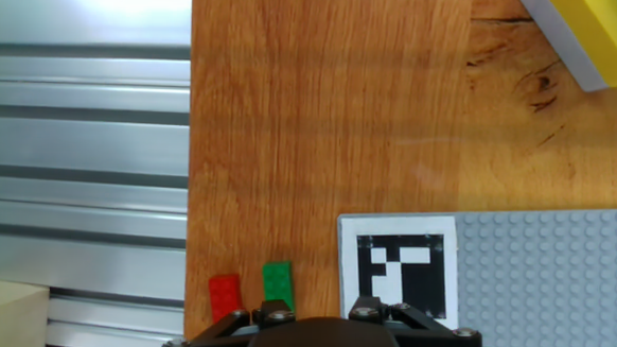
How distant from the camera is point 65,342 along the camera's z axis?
32.6 cm

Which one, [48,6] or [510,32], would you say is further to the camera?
[48,6]

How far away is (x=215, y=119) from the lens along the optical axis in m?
0.297

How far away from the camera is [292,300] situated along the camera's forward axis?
0.937 ft

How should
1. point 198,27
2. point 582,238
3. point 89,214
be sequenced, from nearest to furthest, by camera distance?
1. point 582,238
2. point 198,27
3. point 89,214

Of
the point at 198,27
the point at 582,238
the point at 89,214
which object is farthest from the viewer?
the point at 89,214

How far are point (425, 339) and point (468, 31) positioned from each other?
196 mm

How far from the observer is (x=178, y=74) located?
0.986ft

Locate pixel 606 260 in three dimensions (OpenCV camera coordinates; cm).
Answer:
(16.3, 4.8, 25.7)

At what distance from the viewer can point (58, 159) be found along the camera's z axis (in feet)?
1.047

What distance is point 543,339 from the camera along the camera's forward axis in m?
0.266

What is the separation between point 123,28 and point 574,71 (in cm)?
26.4

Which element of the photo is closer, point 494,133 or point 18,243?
point 494,133

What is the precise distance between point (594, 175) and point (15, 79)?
1.179 feet

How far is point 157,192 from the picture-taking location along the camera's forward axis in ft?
1.009

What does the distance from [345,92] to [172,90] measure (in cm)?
10.8

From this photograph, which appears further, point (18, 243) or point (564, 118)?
point (18, 243)

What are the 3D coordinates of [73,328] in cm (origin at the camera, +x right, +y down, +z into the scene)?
(-15.7, 10.3, 32.4)

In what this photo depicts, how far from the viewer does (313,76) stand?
0.284 metres

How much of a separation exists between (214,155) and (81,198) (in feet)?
0.315

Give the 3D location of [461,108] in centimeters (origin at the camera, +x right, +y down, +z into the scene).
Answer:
(8.7, -3.7, 26.9)

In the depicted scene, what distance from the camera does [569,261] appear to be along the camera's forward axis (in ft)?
0.856

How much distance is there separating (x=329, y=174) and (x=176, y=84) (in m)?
0.110
